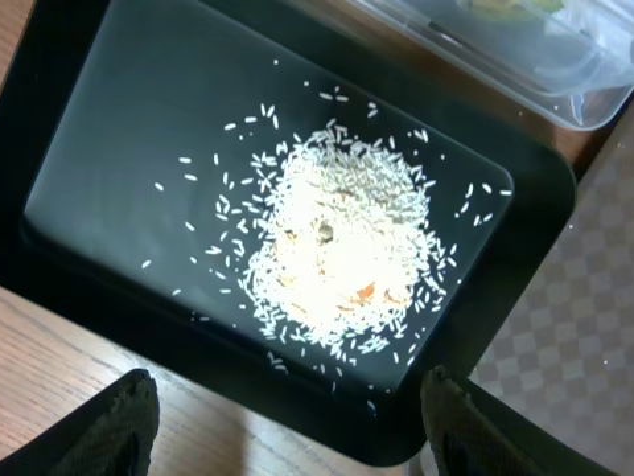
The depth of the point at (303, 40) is 8.7 inches.
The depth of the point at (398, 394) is 10.5 inches.
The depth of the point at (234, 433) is 10.6 inches.
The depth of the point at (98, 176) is 9.4 inches.
